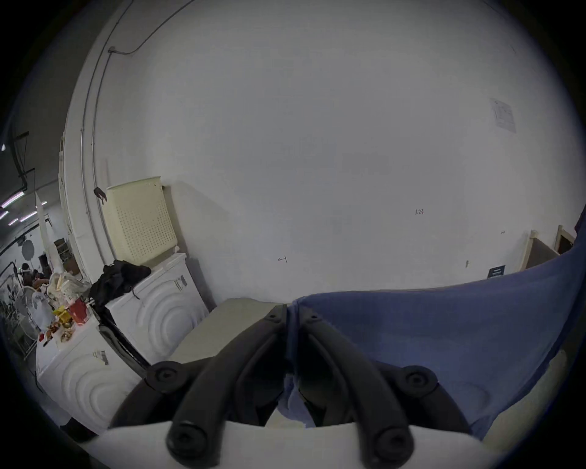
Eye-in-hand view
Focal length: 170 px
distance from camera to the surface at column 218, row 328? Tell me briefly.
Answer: From the lens, the surface at column 218, row 328 is about 75.1 cm away.
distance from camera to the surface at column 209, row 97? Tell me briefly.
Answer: From the lens, the surface at column 209, row 97 is about 64.8 cm away.
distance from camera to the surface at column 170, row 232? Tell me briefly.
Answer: From the lens, the surface at column 170, row 232 is about 88.5 cm away.
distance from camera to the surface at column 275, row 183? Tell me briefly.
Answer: From the lens, the surface at column 275, row 183 is about 73.4 cm away.
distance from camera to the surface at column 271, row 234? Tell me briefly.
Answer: From the lens, the surface at column 271, row 234 is about 82.9 cm away.
